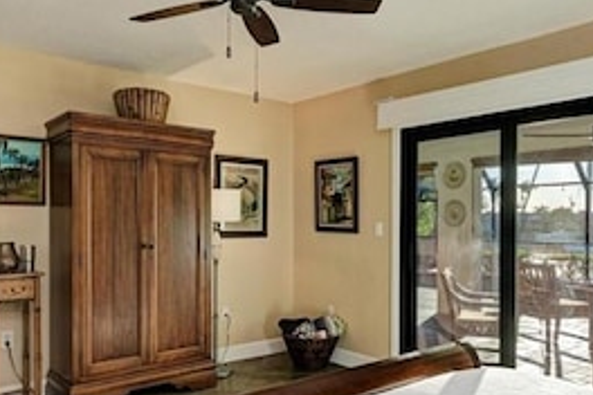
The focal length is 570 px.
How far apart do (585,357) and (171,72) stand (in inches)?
141

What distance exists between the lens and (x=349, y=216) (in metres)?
5.01

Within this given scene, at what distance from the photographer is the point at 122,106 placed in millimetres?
4070

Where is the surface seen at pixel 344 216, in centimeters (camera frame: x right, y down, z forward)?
(43, 18, 506)

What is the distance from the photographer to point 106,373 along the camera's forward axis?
12.1 feet

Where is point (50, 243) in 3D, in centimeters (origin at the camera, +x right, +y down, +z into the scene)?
(-177, 34, 411)

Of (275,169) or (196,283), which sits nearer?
(196,283)

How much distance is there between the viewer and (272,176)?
5467 millimetres

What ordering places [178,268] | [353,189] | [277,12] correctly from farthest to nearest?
[353,189]
[178,268]
[277,12]

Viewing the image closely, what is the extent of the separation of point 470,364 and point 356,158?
8.94ft

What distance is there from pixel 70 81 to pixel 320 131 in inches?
86.2

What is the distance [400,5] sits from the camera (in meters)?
3.25

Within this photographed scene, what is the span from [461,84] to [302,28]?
132cm

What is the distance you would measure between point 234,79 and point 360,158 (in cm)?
126

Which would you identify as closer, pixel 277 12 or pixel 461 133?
pixel 277 12

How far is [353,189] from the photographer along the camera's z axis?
500 cm

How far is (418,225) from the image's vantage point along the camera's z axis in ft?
14.9

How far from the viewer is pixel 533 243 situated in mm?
3787

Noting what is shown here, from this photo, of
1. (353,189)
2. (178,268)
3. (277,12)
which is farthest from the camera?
(353,189)

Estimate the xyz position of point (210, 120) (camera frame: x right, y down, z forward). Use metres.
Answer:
(-0.75, -0.66, 5.01)

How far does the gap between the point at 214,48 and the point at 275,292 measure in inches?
96.3

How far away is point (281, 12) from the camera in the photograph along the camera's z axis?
3391 mm
